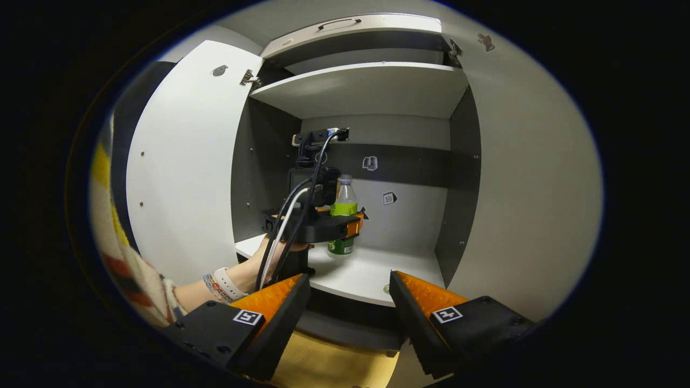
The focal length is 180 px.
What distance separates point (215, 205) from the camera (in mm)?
300

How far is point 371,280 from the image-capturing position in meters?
0.298

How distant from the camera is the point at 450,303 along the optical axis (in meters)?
0.075

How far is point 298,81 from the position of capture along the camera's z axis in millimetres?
282

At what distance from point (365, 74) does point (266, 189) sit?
420 millimetres

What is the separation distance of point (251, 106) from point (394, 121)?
0.407m

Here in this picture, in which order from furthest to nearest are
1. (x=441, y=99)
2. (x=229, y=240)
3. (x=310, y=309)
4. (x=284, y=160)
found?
(x=284, y=160) > (x=310, y=309) > (x=229, y=240) > (x=441, y=99)

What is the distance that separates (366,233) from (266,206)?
0.313 m

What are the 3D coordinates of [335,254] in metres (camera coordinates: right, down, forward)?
(-0.025, 0.148, 0.382)

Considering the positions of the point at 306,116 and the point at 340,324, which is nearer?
the point at 340,324

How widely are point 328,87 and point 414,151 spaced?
0.970ft

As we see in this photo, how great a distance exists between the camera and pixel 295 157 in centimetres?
56.3

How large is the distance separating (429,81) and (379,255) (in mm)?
472

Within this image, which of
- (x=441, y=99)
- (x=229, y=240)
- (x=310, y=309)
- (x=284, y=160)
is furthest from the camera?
(x=284, y=160)

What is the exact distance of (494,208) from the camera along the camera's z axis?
14.1 centimetres

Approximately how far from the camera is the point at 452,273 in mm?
211

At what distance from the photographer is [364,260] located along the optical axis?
38.3 centimetres

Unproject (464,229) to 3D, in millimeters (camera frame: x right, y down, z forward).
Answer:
(183, 55, 218)

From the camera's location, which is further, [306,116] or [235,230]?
[306,116]

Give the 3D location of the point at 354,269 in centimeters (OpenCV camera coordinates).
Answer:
(1.8, 17.3, 33.8)

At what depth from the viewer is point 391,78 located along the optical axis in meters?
0.257

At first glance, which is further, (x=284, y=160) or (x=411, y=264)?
(x=284, y=160)

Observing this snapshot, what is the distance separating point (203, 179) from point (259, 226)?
0.763 feet
